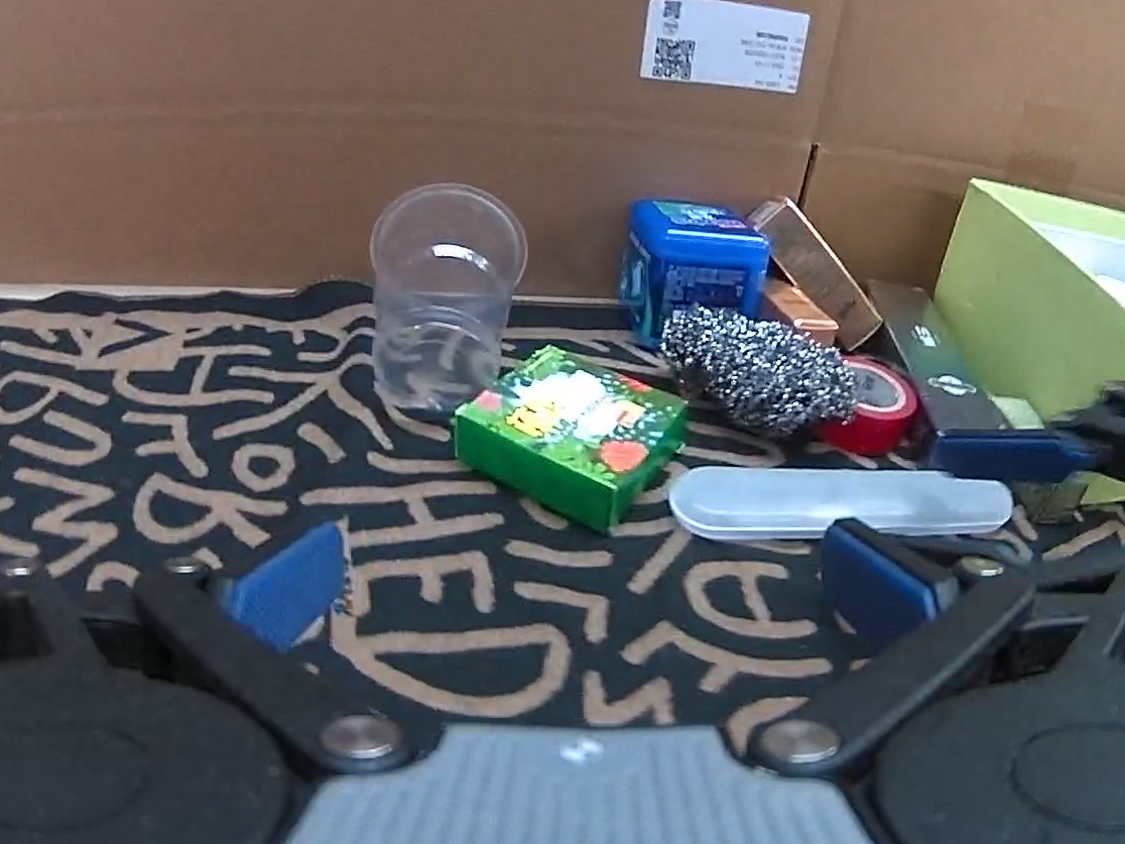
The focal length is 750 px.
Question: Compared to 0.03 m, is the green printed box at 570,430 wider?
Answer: yes

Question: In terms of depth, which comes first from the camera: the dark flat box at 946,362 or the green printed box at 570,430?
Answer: the green printed box

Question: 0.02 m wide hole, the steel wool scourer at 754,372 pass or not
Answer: no

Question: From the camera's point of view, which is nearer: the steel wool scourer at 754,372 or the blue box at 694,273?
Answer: the steel wool scourer

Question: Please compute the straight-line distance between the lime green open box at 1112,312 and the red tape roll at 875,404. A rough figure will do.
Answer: 0.11 m

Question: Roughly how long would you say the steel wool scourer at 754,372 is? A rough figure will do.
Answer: 0.08 m

